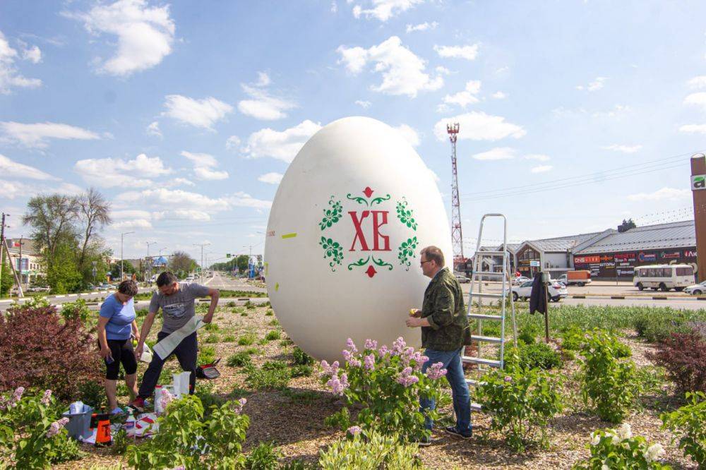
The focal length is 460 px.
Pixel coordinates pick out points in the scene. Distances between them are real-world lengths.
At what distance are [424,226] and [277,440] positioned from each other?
2.95 m

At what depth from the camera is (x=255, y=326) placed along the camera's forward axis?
46.9 ft

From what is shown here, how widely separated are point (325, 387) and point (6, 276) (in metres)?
56.0

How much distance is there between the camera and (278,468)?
3770mm

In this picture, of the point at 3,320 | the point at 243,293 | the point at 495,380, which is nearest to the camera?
the point at 495,380

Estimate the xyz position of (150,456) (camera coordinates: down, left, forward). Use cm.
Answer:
(147, 134, 304)

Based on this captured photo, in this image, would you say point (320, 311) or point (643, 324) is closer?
point (320, 311)

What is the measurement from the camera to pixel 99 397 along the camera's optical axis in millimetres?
5895

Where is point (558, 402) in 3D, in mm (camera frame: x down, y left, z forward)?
(1654, -2030, 4543)

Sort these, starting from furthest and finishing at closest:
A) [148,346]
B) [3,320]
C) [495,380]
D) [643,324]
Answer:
[643,324] > [148,346] > [3,320] > [495,380]

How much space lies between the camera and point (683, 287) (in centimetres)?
3819

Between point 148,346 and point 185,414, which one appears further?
point 148,346

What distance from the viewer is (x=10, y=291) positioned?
49.7m

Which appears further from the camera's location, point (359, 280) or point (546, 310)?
point (546, 310)

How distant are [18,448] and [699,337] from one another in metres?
7.96

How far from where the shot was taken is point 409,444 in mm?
3902

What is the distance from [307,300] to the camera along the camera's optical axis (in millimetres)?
5457

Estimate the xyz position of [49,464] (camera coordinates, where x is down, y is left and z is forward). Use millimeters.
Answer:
(1878, 2486, 3775)

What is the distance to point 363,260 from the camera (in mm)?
5254

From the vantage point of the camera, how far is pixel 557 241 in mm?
70875

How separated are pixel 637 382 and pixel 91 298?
4145 cm

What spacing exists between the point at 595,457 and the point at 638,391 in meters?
3.23

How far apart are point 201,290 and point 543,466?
4.32 m
